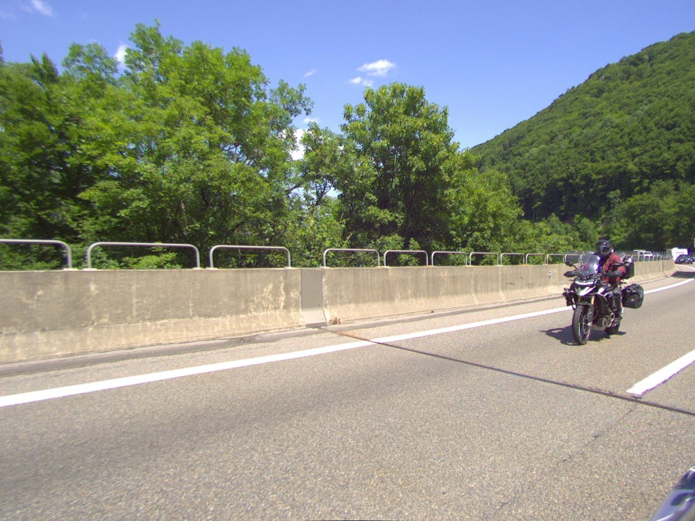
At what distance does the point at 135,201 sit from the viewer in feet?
38.2

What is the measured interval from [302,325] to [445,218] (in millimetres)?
14878

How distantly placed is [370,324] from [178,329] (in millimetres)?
3828

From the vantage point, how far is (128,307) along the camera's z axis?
22.2 feet

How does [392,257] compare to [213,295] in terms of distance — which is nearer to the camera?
[213,295]

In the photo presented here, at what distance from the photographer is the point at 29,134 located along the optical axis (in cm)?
1471

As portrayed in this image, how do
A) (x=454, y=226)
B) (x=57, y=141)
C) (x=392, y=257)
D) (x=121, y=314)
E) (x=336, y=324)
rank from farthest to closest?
(x=454, y=226), (x=392, y=257), (x=57, y=141), (x=336, y=324), (x=121, y=314)

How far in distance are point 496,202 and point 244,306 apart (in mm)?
18266

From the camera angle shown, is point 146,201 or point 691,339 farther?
point 146,201

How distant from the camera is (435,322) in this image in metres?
9.45

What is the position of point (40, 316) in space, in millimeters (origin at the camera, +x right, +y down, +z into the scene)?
(-4243, 741, 6078)

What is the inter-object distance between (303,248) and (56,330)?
8790 mm

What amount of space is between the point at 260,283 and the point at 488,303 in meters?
7.65

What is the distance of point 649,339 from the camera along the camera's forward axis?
7518 millimetres

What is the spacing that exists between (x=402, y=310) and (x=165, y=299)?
5.54 m

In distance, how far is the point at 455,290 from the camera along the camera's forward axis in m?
12.3

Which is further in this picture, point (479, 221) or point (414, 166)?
point (479, 221)

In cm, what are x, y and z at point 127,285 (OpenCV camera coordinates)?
(-341, 38, 679)

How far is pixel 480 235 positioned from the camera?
69.8 ft

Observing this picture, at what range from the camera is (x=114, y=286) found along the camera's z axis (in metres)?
6.69

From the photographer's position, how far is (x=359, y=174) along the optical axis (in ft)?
55.9

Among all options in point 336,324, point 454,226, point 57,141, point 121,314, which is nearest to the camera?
point 121,314

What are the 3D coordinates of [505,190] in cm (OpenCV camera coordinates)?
(1028, -437, 2777)
